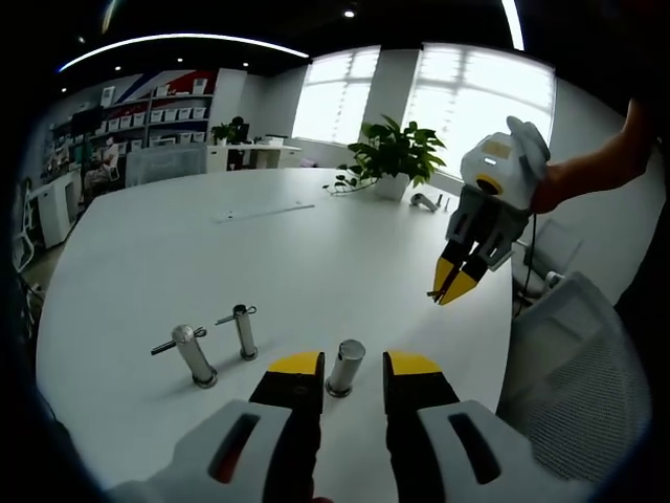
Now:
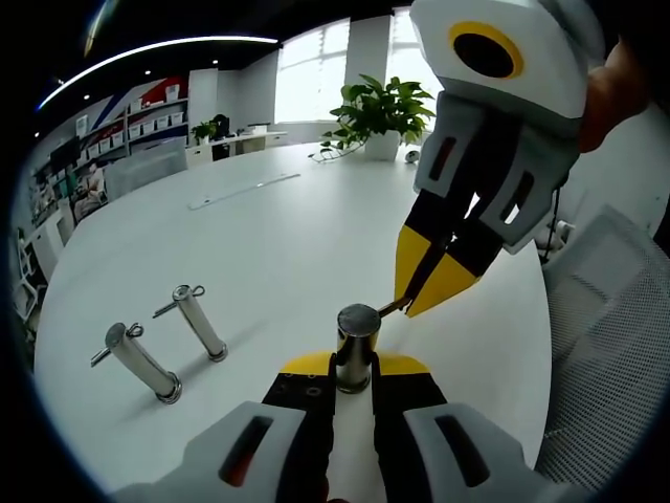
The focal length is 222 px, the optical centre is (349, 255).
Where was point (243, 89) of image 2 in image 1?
[267, 97]
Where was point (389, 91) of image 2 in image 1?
[406, 134]
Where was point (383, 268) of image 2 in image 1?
[377, 307]
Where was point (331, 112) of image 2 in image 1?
[349, 146]
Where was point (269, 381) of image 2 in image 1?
hidden
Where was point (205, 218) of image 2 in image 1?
[230, 235]
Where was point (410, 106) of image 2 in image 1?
[423, 152]
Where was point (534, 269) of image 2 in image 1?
[504, 320]
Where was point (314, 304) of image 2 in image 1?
[324, 327]
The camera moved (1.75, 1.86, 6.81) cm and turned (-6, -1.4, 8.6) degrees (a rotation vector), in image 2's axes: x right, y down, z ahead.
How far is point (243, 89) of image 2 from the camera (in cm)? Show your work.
In image 1: (267, 97)
Lens distortion: too large to triangulate
Estimated depth ≈ 361.0 cm
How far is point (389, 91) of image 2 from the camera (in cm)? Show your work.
In image 1: (406, 134)
Lens distortion: too large to triangulate
Estimated depth ≈ 68.6 cm
